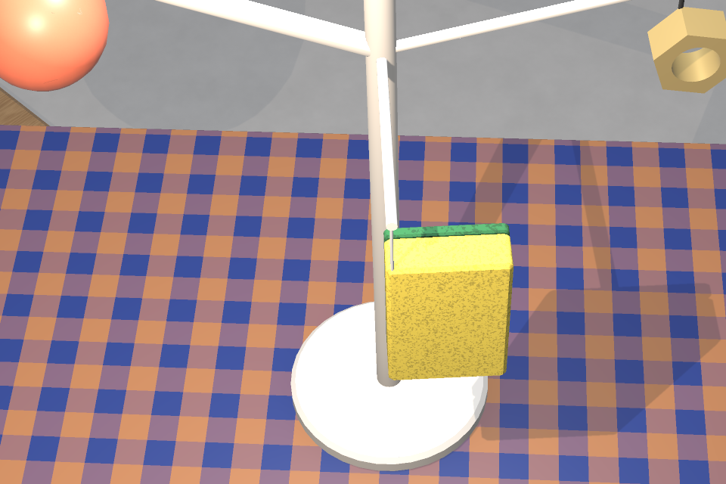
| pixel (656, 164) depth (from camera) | 1216mm |
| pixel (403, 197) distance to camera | 1203mm |
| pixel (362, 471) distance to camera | 1065mm |
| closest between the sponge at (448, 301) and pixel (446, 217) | The sponge at (448, 301) |
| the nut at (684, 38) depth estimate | 836mm |
